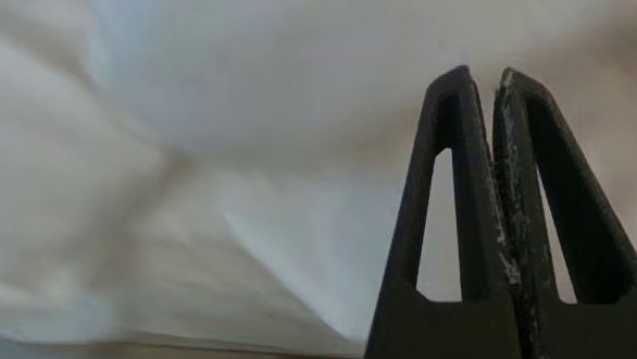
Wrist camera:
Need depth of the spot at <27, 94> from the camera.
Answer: 37.5 centimetres
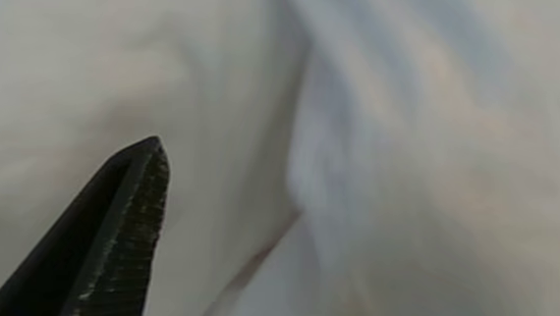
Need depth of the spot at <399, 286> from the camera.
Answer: 17.8 centimetres
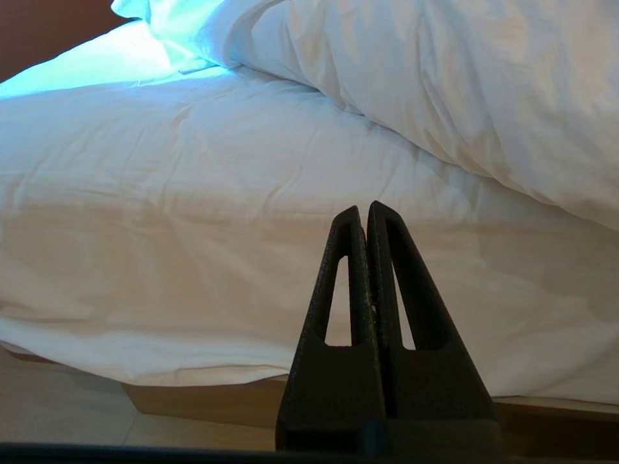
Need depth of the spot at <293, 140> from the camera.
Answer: 42.3 centimetres
